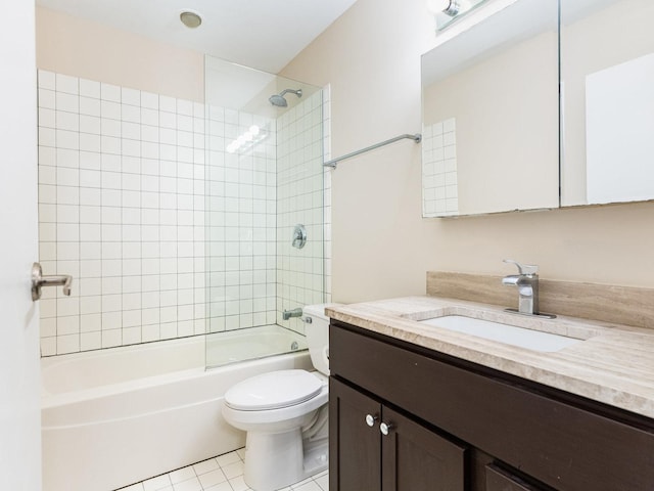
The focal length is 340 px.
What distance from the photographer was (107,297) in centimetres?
218

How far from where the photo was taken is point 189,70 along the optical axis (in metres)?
2.45

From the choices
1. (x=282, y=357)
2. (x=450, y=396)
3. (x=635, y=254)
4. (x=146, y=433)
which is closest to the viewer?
(x=450, y=396)

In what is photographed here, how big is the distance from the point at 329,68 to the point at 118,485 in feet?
8.09

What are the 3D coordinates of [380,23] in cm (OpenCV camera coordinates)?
(27, -112, 172)

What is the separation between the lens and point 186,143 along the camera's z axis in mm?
2443

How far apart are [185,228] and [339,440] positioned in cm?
185

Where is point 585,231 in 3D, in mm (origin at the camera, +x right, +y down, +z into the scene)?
(762, -41, 1014)

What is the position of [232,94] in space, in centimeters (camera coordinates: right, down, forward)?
(-60, -95, 217)

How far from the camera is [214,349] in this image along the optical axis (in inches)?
78.9

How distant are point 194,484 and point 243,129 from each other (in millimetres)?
1997

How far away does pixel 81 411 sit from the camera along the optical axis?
1530 mm

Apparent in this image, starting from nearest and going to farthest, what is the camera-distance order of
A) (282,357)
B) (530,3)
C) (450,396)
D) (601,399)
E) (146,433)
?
(601,399) → (450,396) → (530,3) → (146,433) → (282,357)

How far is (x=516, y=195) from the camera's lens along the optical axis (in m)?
1.15

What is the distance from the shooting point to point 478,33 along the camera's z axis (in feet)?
4.11

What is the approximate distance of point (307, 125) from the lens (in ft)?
7.49

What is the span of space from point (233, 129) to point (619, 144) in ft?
6.58

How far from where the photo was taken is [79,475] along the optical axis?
1.50 meters

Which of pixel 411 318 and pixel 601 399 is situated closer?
pixel 601 399

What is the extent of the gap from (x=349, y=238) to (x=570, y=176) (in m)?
1.13

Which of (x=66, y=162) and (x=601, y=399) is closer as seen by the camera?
(x=601, y=399)

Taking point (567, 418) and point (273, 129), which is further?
point (273, 129)

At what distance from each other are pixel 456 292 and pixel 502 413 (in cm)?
71
